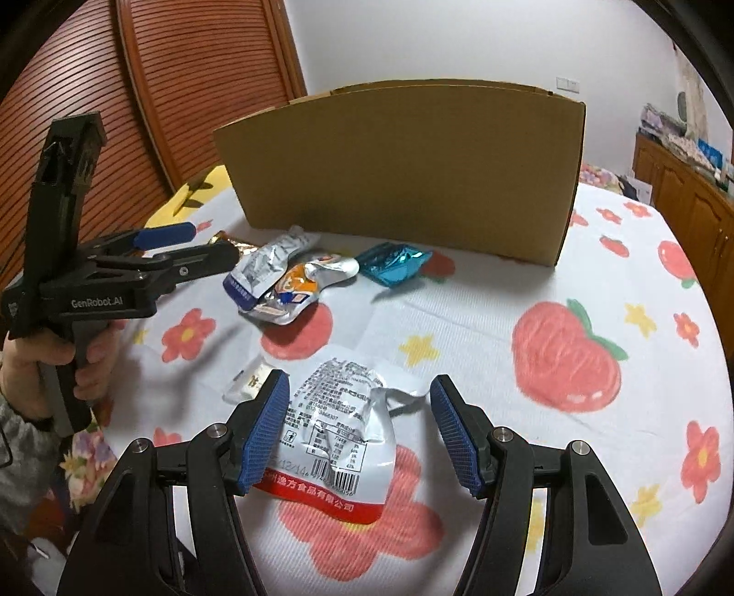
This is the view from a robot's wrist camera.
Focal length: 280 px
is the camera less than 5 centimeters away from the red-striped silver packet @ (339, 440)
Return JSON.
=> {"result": false}
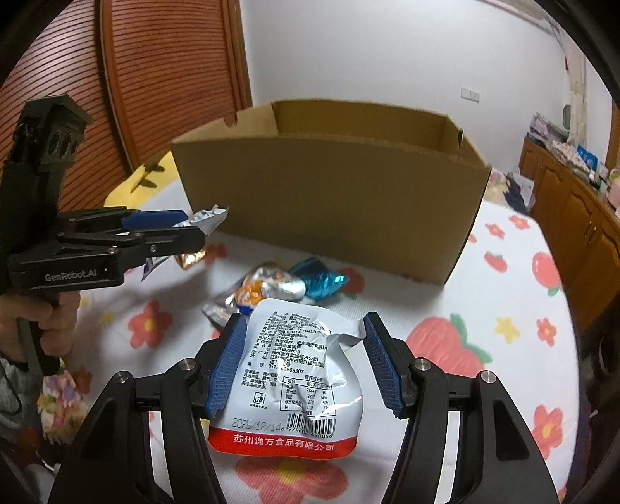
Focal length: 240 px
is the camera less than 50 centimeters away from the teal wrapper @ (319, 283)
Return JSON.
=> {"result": true}
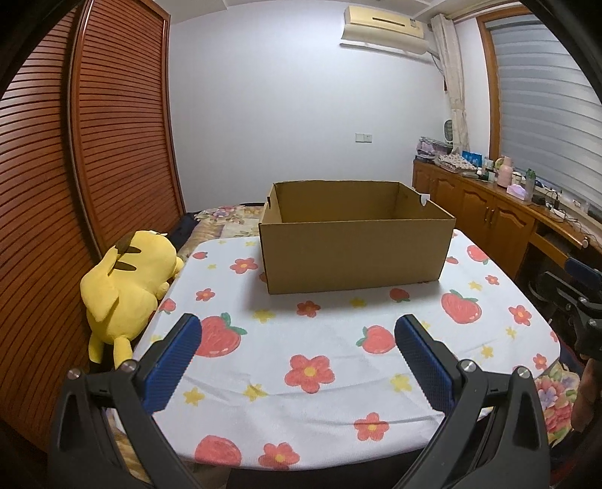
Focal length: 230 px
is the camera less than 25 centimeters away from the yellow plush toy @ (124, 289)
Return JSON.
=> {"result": false}
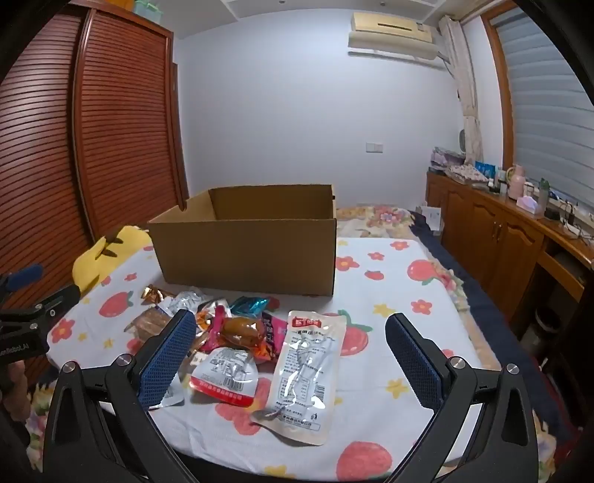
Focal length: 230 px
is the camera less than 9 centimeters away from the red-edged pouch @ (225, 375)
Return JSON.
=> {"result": false}
